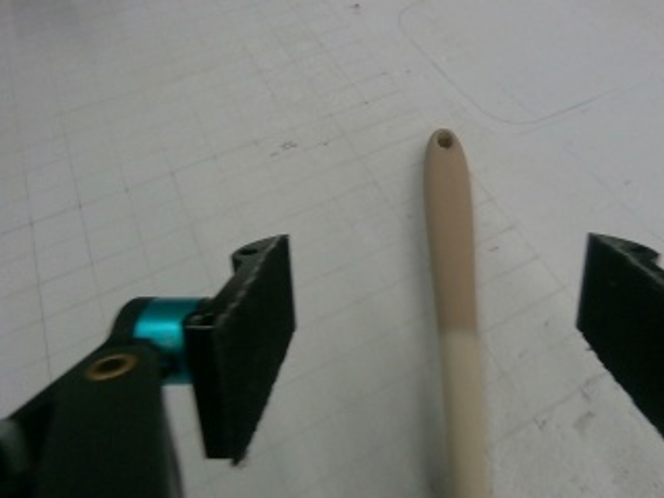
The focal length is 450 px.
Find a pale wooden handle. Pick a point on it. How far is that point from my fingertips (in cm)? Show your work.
Where the fingertips would meet: at (425, 274), depth ≈ 11.2 cm
Pale wooden handle: at (447, 175), depth ≈ 23.3 cm
Ahead = object depth - fingertip depth = 23.3 - 11.2 = 12.1 cm
Right of the fingertips ≈ 2.1 cm
Down from the fingertips ≈ -4.4 cm
Total distance = √(ahead² + right² + down²) = √(12.1² + 2.1² + (-4.4)²) = 13.0 cm
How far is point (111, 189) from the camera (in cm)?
23.8
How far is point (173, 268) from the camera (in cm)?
21.2
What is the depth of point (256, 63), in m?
0.296
